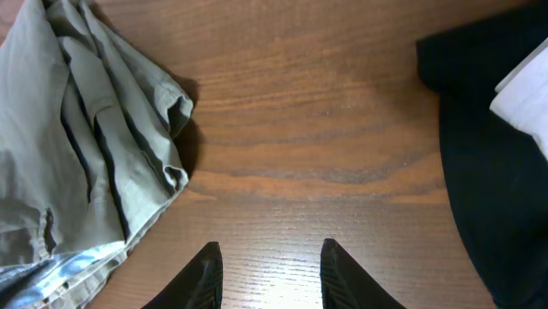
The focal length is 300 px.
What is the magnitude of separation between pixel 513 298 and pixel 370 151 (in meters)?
0.118

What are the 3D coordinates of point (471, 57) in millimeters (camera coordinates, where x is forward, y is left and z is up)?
(181, -119, 59)

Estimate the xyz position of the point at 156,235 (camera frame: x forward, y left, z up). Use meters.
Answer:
(0.283, 0.113, -0.078)

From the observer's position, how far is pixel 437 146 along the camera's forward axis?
0.667 feet

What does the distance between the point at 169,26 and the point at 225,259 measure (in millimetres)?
228

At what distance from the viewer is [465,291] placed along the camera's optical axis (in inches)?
7.59

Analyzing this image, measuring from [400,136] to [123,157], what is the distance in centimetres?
23.5

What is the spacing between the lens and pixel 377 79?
22.0cm

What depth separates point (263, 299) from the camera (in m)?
0.241

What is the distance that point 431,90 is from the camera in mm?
207

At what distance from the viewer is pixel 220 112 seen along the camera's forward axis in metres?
0.266

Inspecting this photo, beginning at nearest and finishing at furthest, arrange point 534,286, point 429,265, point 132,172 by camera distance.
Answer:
1. point 534,286
2. point 429,265
3. point 132,172

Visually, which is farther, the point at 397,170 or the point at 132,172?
the point at 132,172

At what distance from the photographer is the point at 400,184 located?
211 mm

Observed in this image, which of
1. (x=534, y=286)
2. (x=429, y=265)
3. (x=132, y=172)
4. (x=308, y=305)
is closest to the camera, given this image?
(x=534, y=286)

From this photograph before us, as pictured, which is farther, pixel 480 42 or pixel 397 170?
pixel 397 170

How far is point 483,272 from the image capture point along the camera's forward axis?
18.5 cm

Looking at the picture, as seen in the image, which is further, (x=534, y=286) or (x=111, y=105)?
(x=111, y=105)

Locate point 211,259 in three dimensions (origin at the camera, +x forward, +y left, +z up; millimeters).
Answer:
(81, 17, -29)

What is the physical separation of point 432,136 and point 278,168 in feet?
0.373

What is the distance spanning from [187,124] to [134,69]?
3.52 inches

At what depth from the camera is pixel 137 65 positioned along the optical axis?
303mm

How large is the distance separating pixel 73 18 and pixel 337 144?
1.062ft
